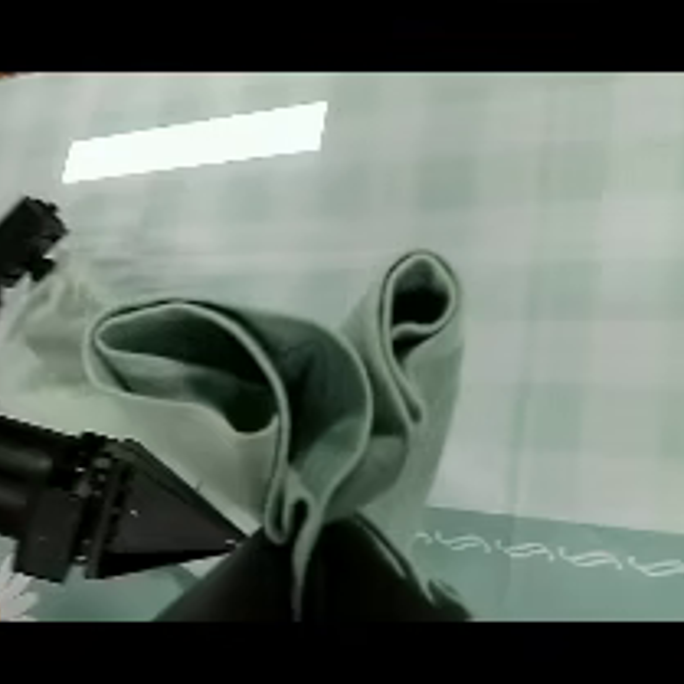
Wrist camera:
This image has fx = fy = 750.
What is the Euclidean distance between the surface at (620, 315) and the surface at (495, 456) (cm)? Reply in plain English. The estimated distance from the surface at (495, 456) to the surface at (620, 315) is 10.4 centimetres.
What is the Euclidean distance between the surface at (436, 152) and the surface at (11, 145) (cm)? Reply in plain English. The estimated distance from the surface at (11, 145) to the surface at (436, 152) is 43.7 centimetres.
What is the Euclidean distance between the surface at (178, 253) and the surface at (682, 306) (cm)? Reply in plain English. The estimated distance from the surface at (682, 306) to the surface at (178, 253) is 36.1 centimetres.
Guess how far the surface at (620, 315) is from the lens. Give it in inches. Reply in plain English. The depth of the surface at (620, 315) is 17.0 inches.
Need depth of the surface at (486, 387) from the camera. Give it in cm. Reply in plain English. In this image, the depth of the surface at (486, 387) is roughly 44.9 centimetres.
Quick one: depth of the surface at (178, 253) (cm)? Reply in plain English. In camera coordinates, the surface at (178, 253) has a depth of 59.3 centimetres.
